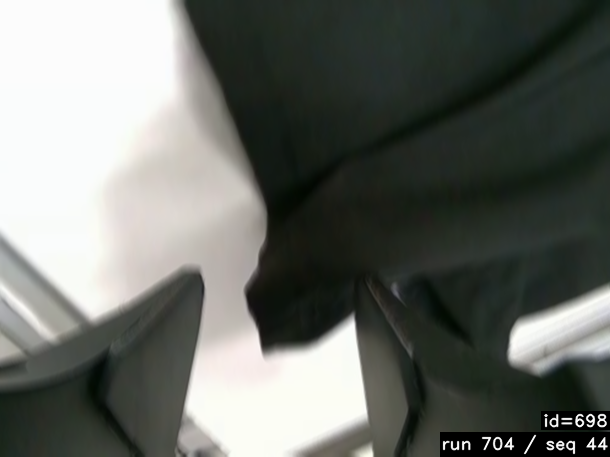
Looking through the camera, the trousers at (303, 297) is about 17cm away.
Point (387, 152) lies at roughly 17cm from the camera.
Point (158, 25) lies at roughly 14cm from the camera.
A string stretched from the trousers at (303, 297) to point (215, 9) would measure 9cm.
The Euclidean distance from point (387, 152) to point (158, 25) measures 8cm.
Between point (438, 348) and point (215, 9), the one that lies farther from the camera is point (215, 9).
